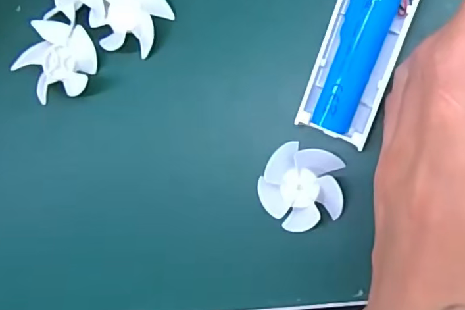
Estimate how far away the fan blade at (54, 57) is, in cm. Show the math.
Edges: (11, 67), (97, 67)
Real size ≈ 4.5 cm
Size in the image = 97 - 11 = 86 px
Focal length ≈ 510 px
Depth = focal length · real size / size in the image = 510 · 4.5 / 86 = 26.7 cm
